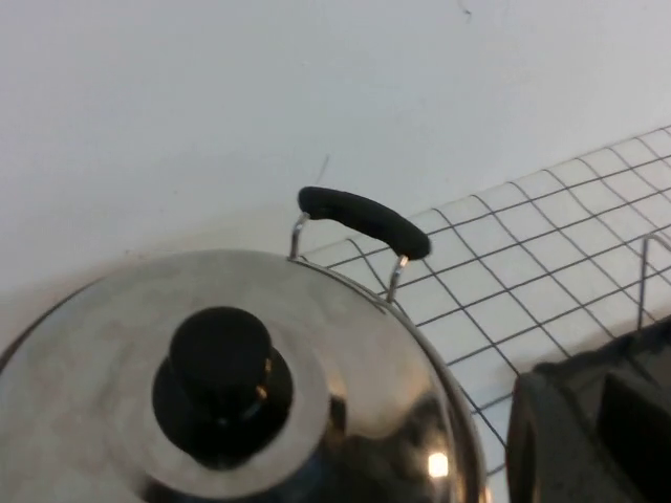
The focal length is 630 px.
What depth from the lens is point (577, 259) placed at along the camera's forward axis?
24.41 inches

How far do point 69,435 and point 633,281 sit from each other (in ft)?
1.705

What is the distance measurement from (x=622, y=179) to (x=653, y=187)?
35 mm

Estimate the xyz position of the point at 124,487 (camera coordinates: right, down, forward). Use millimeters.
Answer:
(-83, 92, 258)

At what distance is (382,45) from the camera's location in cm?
44.7

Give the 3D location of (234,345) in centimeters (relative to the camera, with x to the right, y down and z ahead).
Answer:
(-4.0, 3.5, 25.9)

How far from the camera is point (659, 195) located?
27.84 inches

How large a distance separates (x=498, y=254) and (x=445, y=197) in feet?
0.253

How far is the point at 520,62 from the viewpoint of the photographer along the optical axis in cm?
52.9

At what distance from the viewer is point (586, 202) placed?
68.6 centimetres

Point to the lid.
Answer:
(346,345)

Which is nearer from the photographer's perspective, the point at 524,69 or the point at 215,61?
the point at 215,61

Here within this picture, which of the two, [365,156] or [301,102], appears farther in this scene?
[365,156]

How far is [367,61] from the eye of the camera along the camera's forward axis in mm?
450

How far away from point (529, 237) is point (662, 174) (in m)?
0.221

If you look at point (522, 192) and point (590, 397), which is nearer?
point (590, 397)

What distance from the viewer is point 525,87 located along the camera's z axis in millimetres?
553

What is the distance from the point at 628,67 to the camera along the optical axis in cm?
60.2
